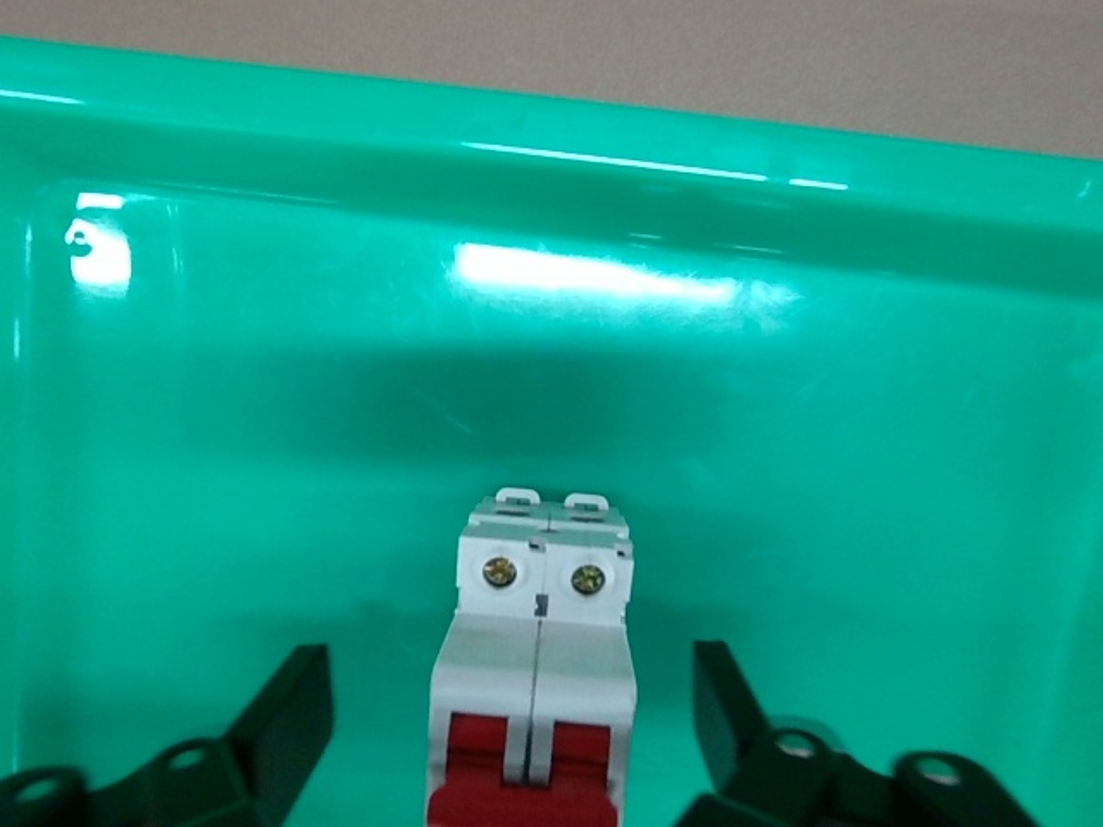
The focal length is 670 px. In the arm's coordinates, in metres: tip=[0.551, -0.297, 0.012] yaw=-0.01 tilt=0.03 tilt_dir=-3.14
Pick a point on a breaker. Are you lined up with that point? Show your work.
Breaker: at (535, 679)
Going straight down, the gripper lands at: (511, 658)
Gap right in the image ≈ 0.008 m
Gap up in the image ≈ 0.019 m, after correcting for the viewing angle (in raw pixels, the point is below the landing spot)
Image right, in the arm's axes = (cos(yaw), sin(yaw)) = (cos(-0.01), sin(-0.01)) = (1.000, -0.010)
Image up, in the arm's axes = (-sin(yaw), cos(yaw)) = (0.010, 1.000)
Move = gap right × image right + gap up × image up = 0.008 × (1.000, -0.010) + 0.019 × (0.010, 1.000) = (0.008, 0.019) m
Target = tip + move = (0.551, -0.297) + (0.008, 0.019) = (0.559, -0.278) m
Length of the move = √(0.008² + 0.019²) = 0.021 m
Lined up (within 0.02 m)? 0.021 ≥ 0.02, so no
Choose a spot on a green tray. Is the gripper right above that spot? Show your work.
Green tray: at (316, 309)
Going straight down, the gripper lands at: (511, 658)
Gap right in the image ≈ -0.050 m
Gap up in the image ≈ 0.087 m
Image right, in the arm's axes = (cos(yaw), sin(yaw)) = (cos(-0.01), sin(-0.01)) = (1.000, -0.010)
Image up, in the arm's axes = (-sin(yaw), cos(yaw)) = (0.010, 1.000)
Move = gap right × image right + gap up × image up = -0.050 × (1.000, -0.010) + 0.087 × (0.010, 1.000) = (-0.049, 0.087) m
Target = tip + move = (0.551, -0.297) + (-0.049, 0.087) = (0.502, -0.210) m
Length of the move = √((-0.049)² + 0.087²) = 0.100 m
Lined up (within 0.02 m)? 0.100 ≥ 0.02, so no
